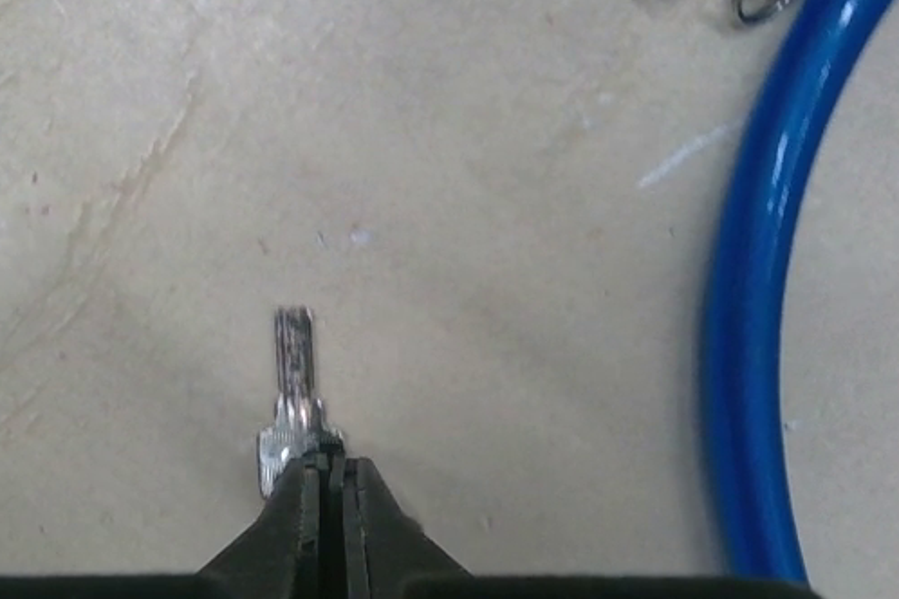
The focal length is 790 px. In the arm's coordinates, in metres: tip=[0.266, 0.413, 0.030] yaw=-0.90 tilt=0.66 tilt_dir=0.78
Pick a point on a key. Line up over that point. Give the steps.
Key: pixel (293, 381)
Going straight down, the gripper lands at: (340, 436)
Error right in the image ≈ -0.009 m
Error up in the image ≈ 0.011 m
Image right, in the arm's axes = (cos(yaw), sin(yaw)) = (cos(-0.90), sin(-0.90)) = (0.622, -0.783)
Image up, in the arm's axes = (-sin(yaw), cos(yaw)) = (0.783, 0.622)
Move = error right · image right + error up · image up = -0.009 · (0.622, -0.783) + 0.011 · (0.783, 0.622) = (0.003, 0.014) m
New position = tip + move = (0.266, 0.413) + (0.003, 0.014) = (0.269, 0.427) m
Distance to move = √(0.003² + 0.014²) = 0.014 m
Lined up to begin with (within 0.02 m)? 0.014 < 0.02, so yes
